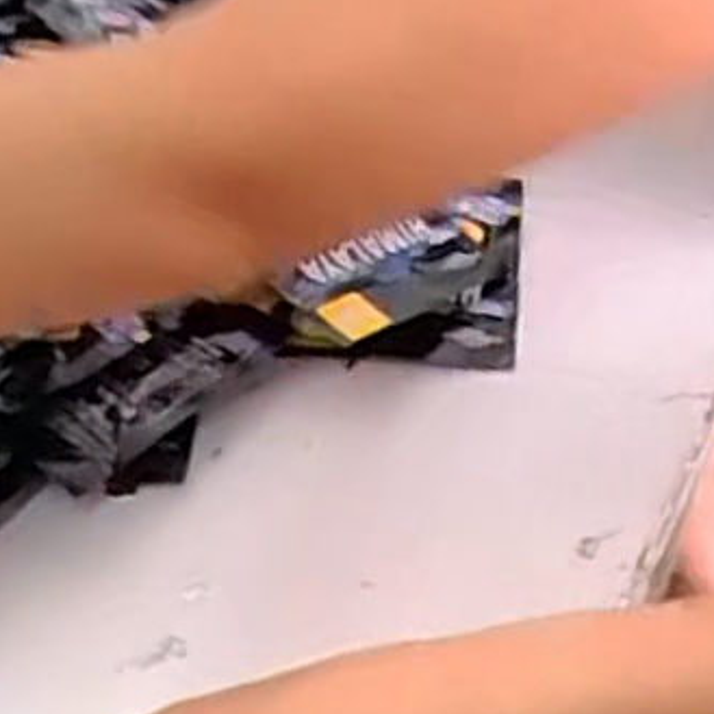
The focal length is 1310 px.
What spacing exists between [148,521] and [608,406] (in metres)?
0.163

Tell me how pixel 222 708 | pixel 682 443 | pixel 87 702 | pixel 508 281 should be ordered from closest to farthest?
1. pixel 222 708
2. pixel 87 702
3. pixel 682 443
4. pixel 508 281

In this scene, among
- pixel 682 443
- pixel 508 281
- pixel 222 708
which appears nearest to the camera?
pixel 222 708

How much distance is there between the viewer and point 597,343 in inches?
18.83

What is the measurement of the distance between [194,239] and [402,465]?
14.5 centimetres

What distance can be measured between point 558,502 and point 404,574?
5.5cm

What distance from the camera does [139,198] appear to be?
322 millimetres

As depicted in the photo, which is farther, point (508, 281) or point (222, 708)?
point (508, 281)

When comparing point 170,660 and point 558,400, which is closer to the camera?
point 170,660

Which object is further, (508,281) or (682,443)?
(508,281)

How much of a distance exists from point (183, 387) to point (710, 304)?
19.9 centimetres

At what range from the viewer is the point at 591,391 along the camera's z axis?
46.2 cm

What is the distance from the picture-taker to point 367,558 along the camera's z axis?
42.3cm

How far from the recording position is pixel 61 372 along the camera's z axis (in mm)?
428

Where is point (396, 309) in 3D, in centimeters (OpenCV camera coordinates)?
(1.5, -1.8, 49.1)

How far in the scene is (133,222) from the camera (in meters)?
0.327

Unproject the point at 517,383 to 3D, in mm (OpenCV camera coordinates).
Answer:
(57, 9, 466)

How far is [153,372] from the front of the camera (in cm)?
46.4

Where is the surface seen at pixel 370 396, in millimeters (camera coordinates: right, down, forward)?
(5, 14, 472)

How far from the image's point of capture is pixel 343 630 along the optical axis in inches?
16.23

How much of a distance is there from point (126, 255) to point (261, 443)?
142mm

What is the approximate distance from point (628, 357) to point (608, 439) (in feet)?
0.139

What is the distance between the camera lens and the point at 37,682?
0.405 meters
